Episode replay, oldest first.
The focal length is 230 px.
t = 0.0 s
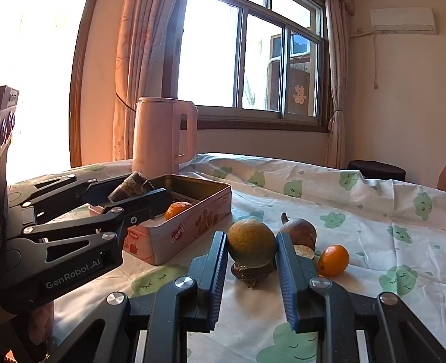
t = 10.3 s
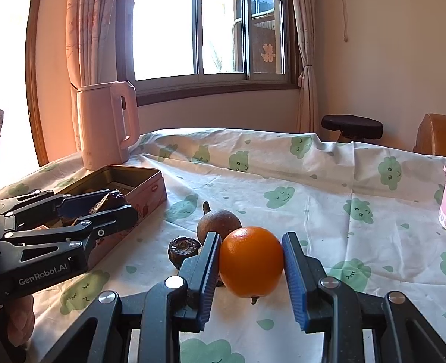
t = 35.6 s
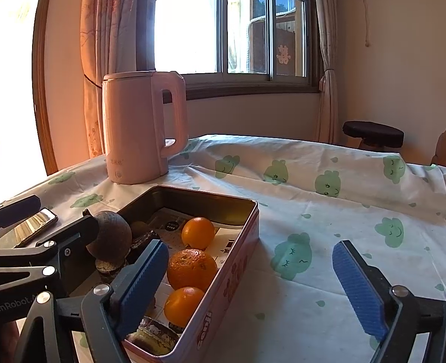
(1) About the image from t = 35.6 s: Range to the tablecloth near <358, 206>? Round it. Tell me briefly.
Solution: Around 0.30 m.
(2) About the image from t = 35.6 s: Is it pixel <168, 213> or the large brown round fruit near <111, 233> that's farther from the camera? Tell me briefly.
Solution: pixel <168, 213>
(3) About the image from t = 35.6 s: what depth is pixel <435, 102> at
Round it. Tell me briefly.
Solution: Roughly 1.37 m from the viewpoint.
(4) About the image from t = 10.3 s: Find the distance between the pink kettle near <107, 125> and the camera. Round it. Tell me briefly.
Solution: About 0.51 m.
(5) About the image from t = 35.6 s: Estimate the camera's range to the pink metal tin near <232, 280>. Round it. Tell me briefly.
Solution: Somewhere near 0.18 m.
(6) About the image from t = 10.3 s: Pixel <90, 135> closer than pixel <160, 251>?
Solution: no
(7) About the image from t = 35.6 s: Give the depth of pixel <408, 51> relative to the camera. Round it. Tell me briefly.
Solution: I'd say 1.40 m.
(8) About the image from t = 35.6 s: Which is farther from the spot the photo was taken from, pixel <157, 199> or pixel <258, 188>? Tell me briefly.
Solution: Farther: pixel <258, 188>
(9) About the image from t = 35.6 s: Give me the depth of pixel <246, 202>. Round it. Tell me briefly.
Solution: The depth is 0.26 m.
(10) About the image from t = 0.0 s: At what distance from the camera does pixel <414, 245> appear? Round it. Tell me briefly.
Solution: 0.25 m, roughly.
